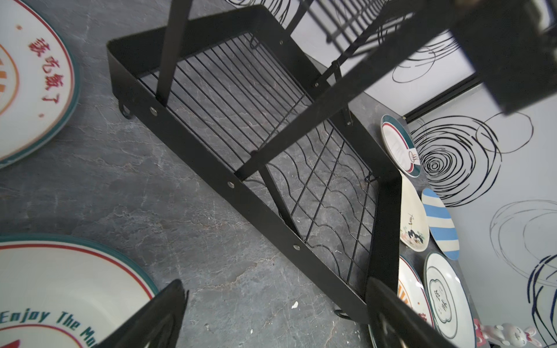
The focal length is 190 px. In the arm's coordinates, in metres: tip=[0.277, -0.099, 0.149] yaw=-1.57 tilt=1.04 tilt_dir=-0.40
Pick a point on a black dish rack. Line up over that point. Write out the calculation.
Black dish rack: pixel (217, 80)
Where the gripper would land: (198, 283)
Error right in the image ≈ -0.016 m (as if seen from straight overhead; perspective puts the point's pixel right of the landing spot)
Error up in the image ≈ 0.260 m
Image right, in the arm's axes = (cos(yaw), sin(yaw)) = (cos(-1.57), sin(-1.57)) = (0.001, -1.000)
Image up, in the arm's axes = (-sin(yaw), cos(yaw)) = (1.000, 0.001)
Move = error right · image right + error up · image up = -0.016 · (0.001, -1.000) + 0.260 · (1.000, 0.001) = (0.260, 0.016) m
New position = tip + move = (0.277, -0.099) + (0.260, 0.016) = (0.537, -0.083) m
Length of the move = √(0.260² + 0.016²) = 0.260 m
Lined up before the move (within 0.02 m)? 0.260 ≥ 0.02, so no
